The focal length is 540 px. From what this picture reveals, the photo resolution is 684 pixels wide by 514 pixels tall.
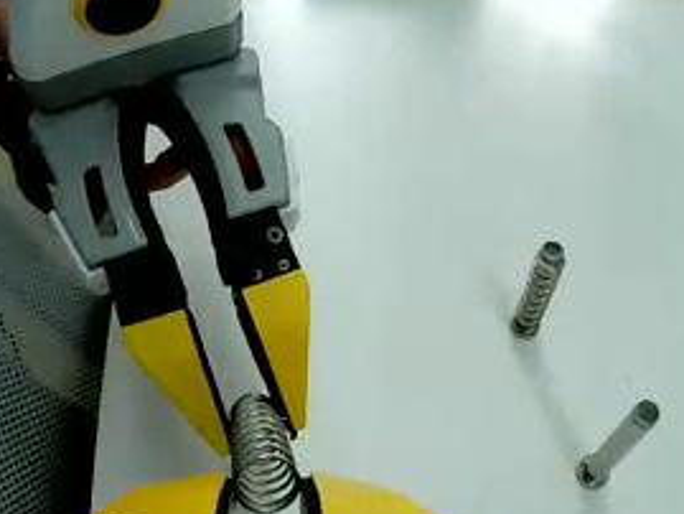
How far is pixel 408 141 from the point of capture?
418mm

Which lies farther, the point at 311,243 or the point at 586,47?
the point at 586,47

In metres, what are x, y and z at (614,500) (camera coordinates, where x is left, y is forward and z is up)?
(-0.132, 0.214, -0.114)

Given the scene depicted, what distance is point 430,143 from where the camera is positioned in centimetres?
41.5

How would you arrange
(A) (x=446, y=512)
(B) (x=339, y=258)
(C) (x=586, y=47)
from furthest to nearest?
(C) (x=586, y=47), (B) (x=339, y=258), (A) (x=446, y=512)

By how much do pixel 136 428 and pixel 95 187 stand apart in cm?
13.3

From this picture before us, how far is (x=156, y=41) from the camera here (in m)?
0.151

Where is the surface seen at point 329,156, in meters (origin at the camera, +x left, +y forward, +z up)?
(0.009, 0.402, 0.075)

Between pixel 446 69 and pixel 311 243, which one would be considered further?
pixel 446 69

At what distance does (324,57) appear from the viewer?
0.534 meters

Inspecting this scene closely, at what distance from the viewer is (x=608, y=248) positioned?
1.086ft

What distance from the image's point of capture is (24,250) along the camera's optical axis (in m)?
0.262

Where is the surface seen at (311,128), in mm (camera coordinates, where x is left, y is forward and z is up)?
(23, 430, 104)

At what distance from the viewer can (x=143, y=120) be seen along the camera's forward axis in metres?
0.186

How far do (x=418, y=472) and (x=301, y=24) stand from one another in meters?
0.538

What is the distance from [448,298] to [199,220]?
0.169m

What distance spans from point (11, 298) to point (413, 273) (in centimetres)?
22.8

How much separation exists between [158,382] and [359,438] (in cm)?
12.1

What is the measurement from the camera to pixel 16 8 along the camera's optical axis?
0.395ft

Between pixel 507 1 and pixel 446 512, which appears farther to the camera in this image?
pixel 507 1

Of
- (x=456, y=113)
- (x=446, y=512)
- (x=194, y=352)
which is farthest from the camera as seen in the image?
(x=456, y=113)

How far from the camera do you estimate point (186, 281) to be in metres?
0.311

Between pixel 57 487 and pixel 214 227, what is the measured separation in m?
0.174
